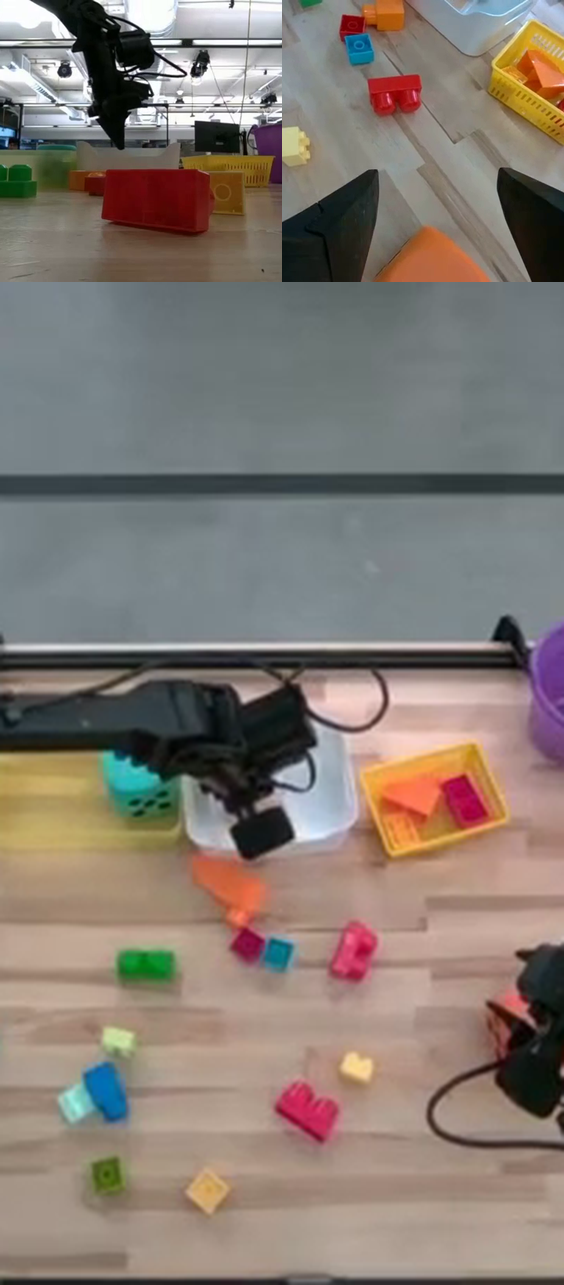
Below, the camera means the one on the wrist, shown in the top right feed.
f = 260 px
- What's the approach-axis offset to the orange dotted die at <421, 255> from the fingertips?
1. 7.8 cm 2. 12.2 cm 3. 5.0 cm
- 3
